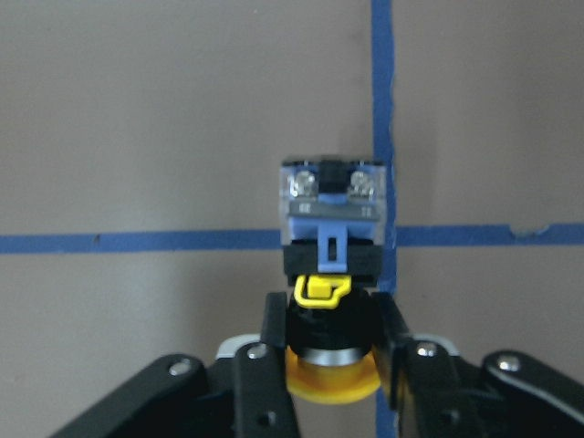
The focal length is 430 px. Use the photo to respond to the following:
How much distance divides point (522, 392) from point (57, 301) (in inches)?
7.67

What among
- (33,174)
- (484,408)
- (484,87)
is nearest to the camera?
(484,408)

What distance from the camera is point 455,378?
101 millimetres

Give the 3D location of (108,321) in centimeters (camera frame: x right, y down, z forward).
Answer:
(-8.9, 4.8, 19.8)

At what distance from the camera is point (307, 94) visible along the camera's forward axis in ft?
0.610

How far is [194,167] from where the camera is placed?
0.192m

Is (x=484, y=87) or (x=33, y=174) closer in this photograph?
(x=484, y=87)

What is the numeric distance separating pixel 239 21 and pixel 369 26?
0.057 metres

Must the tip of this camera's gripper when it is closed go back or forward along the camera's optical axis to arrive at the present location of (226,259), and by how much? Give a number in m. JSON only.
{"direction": "forward", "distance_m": 0.032}

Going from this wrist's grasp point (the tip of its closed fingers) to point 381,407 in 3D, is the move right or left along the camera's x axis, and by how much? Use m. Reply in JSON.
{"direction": "right", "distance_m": 0.025}

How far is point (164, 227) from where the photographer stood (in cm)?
19.4

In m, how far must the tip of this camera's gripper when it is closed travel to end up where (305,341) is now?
0.028

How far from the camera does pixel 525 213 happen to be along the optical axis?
0.178m

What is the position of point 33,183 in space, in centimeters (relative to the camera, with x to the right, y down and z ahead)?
(-12.5, -1.6, 20.0)

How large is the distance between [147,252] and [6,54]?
116 mm

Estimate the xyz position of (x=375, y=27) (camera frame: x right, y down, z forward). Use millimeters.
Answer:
(33, -81, 183)

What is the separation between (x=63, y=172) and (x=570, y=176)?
22.3 centimetres

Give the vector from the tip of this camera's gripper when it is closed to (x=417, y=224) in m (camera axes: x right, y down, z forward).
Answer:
(0.039, -0.036, 0.024)

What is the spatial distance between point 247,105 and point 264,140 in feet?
0.057

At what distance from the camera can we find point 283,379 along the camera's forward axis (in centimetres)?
10.0

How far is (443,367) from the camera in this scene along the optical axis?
0.347 ft

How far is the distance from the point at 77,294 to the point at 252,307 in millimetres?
83

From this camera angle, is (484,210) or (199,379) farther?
(484,210)

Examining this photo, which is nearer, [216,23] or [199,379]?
[199,379]

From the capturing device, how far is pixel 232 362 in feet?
0.366

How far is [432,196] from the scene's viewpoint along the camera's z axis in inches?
7.15

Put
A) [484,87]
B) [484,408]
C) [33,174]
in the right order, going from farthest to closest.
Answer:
[33,174] → [484,87] → [484,408]
